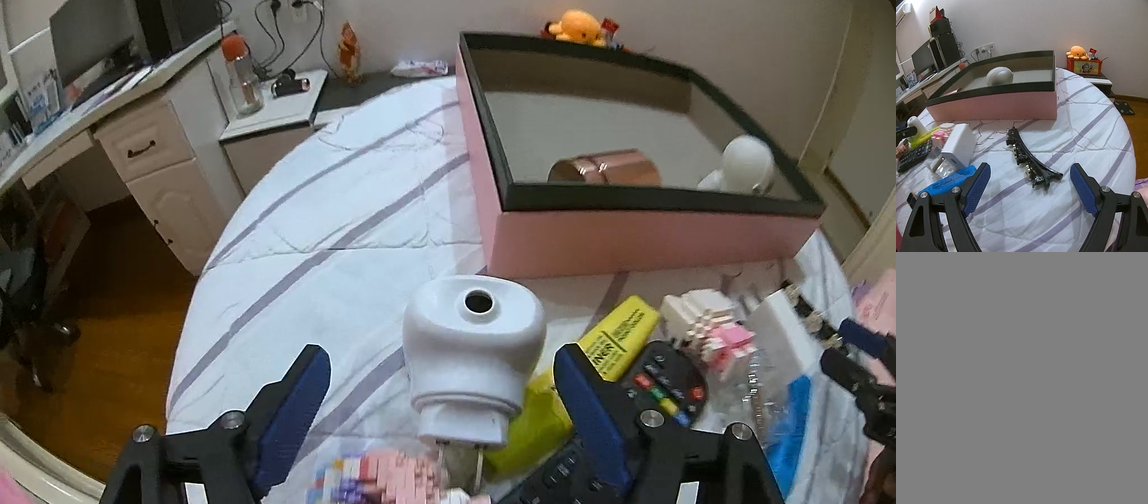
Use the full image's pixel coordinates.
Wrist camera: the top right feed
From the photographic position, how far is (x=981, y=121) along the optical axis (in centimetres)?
20.5

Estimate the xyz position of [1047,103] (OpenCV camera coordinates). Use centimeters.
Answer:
(3.4, -3.0, 15.8)

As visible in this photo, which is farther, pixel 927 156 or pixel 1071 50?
pixel 1071 50

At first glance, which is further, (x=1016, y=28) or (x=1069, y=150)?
(x=1016, y=28)

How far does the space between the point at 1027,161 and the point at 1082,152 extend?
2.50 inches

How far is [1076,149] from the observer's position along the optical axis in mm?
130

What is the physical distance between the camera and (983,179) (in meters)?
0.093

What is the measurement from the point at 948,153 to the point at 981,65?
340mm

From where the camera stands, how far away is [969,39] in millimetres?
1026

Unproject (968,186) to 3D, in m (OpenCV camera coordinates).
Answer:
(-0.039, 0.042, 0.074)

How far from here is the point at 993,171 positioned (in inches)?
5.14

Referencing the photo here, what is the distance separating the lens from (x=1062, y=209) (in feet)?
0.281

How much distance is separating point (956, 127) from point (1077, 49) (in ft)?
3.685

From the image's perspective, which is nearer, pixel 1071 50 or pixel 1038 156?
pixel 1038 156

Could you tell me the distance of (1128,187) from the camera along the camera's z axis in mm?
80

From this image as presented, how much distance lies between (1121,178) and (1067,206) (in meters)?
0.066

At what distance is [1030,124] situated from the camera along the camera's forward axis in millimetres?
175
